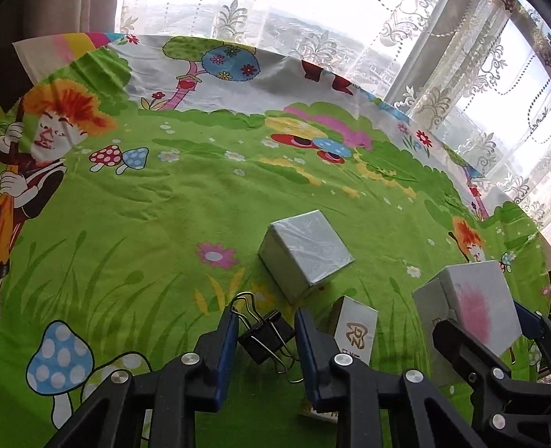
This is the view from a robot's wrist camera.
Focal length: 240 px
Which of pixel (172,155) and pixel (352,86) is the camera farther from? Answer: pixel (352,86)
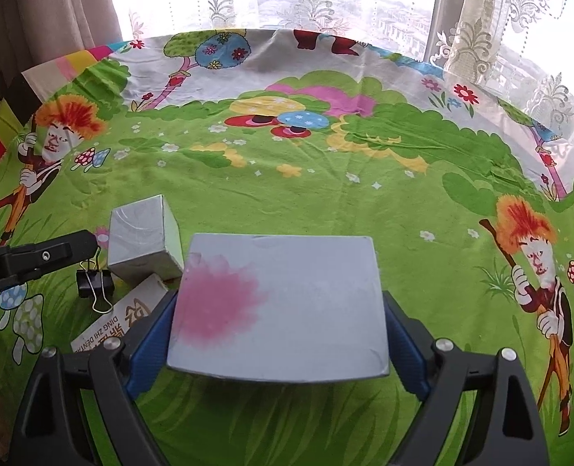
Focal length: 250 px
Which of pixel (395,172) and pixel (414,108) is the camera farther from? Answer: pixel (414,108)
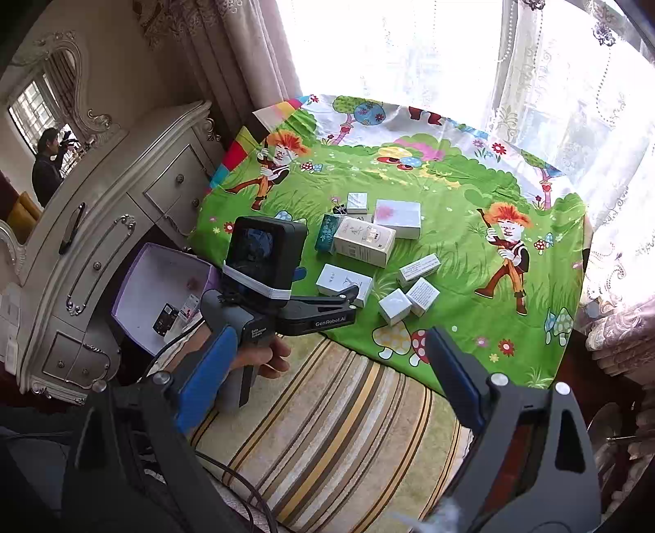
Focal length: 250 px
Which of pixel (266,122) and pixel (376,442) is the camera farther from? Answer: pixel (266,122)
